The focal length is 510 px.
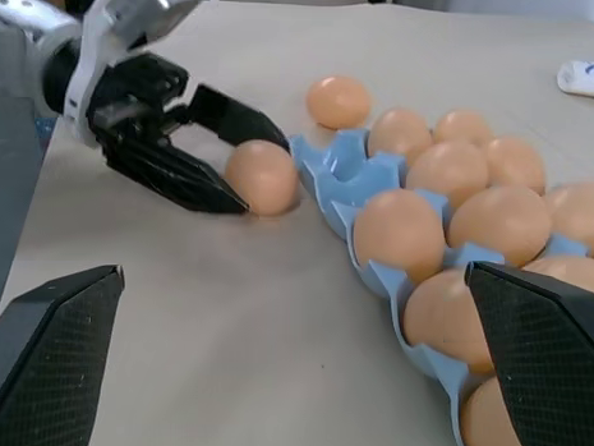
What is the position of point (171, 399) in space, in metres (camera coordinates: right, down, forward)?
(-0.048, 0.067, 0.188)

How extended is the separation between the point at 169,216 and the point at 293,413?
0.14 m

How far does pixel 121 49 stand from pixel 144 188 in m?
0.08

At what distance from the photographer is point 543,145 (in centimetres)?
43.5

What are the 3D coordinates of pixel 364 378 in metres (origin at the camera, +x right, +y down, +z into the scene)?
(0.028, 0.064, 0.208)

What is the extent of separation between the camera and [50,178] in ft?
0.98

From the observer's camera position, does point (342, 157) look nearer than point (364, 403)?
No

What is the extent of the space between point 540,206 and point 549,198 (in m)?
0.04

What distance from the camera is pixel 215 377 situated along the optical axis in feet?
0.65

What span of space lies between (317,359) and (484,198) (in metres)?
0.11

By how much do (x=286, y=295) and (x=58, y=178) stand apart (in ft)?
0.53

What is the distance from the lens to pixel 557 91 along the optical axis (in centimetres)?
56.2

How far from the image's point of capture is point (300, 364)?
0.21m

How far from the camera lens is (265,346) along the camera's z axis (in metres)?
0.21

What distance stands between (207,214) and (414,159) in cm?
12.9

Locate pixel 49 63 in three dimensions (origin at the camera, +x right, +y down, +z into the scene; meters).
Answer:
(-0.147, -0.095, 0.295)

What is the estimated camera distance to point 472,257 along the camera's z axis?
22.9 cm

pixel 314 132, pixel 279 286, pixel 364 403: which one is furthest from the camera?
pixel 314 132

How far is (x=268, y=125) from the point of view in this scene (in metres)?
0.32

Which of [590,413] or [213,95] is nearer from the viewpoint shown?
[590,413]

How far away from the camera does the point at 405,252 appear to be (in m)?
0.22

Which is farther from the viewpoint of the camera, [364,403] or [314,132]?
[314,132]

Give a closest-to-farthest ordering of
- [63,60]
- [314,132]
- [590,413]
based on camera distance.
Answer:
[590,413]
[63,60]
[314,132]
